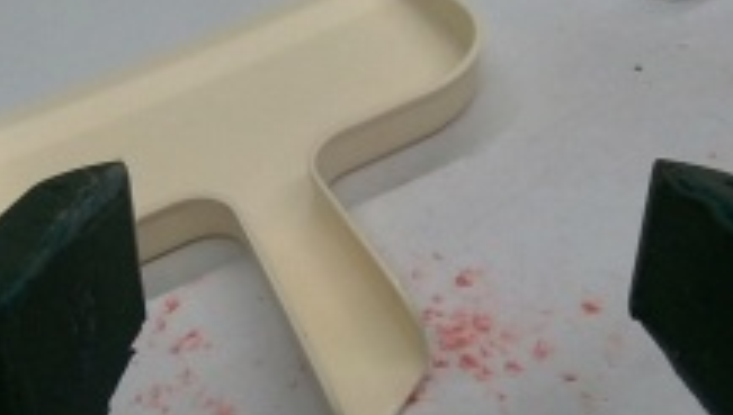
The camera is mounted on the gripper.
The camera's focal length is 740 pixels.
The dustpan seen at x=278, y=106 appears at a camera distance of 0.25 m.
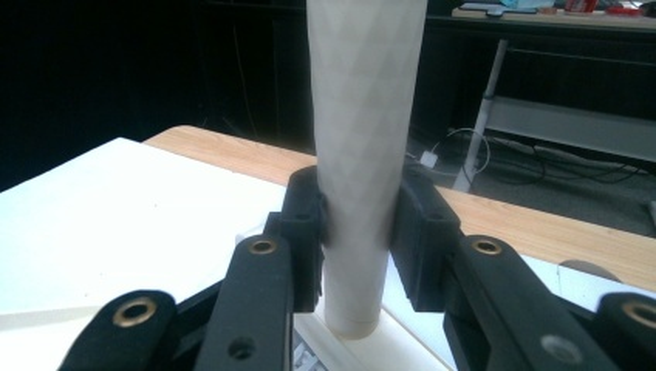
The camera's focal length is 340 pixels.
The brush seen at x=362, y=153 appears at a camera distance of 0.08 m.
